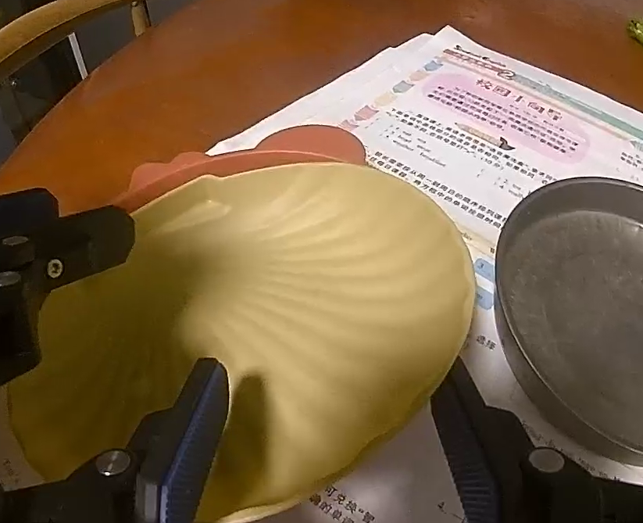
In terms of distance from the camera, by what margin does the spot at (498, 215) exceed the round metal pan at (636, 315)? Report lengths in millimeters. About 40 mm
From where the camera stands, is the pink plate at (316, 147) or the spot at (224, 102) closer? The pink plate at (316, 147)
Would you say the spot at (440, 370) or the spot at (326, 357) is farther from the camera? The spot at (326, 357)
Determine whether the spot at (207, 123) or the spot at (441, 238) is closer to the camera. The spot at (441, 238)
